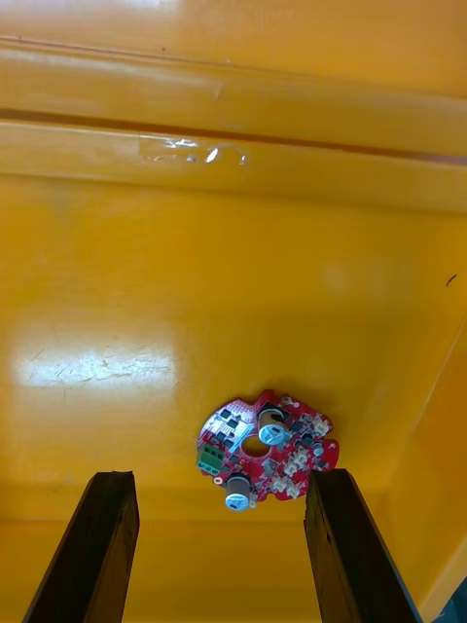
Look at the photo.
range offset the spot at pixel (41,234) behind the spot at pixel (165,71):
83 mm
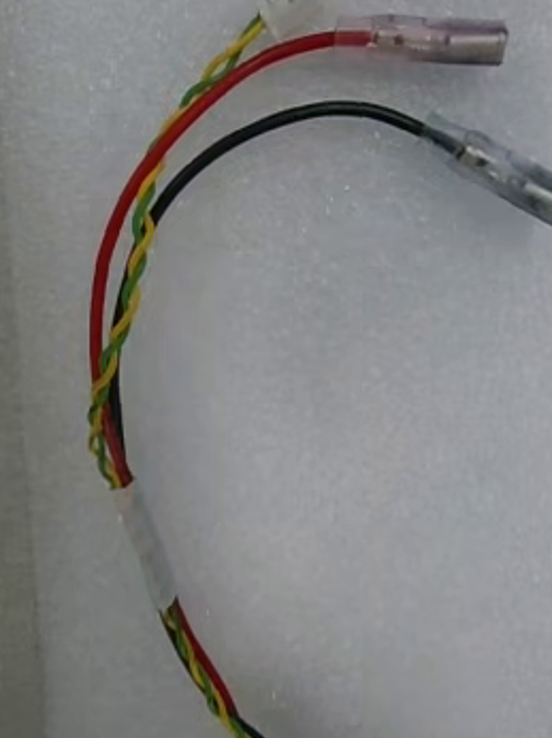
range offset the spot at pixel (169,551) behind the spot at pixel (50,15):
28 mm
